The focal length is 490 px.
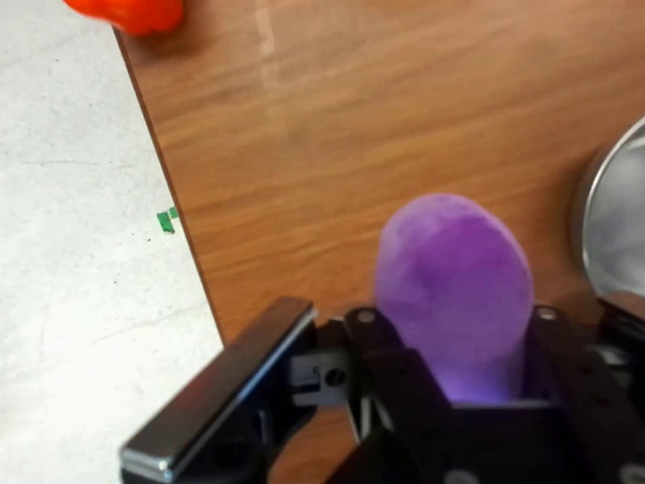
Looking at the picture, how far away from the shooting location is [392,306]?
13.4 cm

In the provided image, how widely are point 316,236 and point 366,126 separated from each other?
0.068 m

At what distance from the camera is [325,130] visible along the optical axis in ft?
0.909

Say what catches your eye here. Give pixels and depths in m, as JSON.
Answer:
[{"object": "rounded purple plush toy", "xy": [453, 269], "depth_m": 0.133}]

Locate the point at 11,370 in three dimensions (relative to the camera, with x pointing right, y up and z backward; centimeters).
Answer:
(-69.9, -29.0, -114.6)

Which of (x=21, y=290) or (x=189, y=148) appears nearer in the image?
(x=189, y=148)

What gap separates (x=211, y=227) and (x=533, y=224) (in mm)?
185

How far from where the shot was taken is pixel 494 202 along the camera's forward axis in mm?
277

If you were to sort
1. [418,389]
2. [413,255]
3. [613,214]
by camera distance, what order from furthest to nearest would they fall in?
[613,214]
[413,255]
[418,389]

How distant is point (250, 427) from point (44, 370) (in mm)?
1241

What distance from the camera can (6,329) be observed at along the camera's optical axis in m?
1.131

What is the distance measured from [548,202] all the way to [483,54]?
9.0 cm

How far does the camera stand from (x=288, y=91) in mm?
275

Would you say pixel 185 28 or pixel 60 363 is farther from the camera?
pixel 60 363

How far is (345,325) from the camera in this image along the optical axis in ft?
0.394

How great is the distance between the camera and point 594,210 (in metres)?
0.269

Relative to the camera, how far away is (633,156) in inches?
10.23

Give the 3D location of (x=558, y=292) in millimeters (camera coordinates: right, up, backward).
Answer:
(138, -30, -283)
